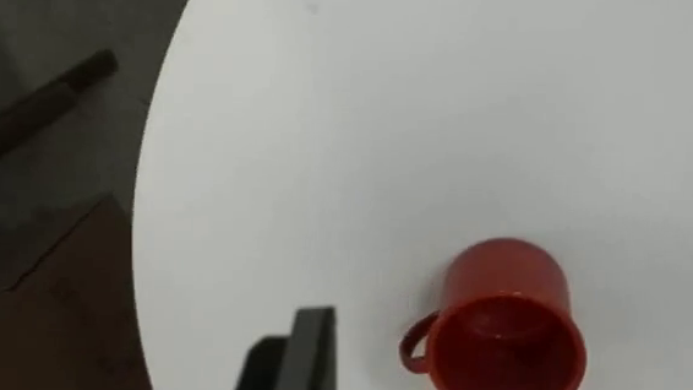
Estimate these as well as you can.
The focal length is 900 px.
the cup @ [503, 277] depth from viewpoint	20in
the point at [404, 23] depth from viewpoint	21in
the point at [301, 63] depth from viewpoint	22in
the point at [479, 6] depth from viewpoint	20in
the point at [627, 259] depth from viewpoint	22in
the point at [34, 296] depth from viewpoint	50in
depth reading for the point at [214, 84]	22in
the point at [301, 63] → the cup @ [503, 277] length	7in
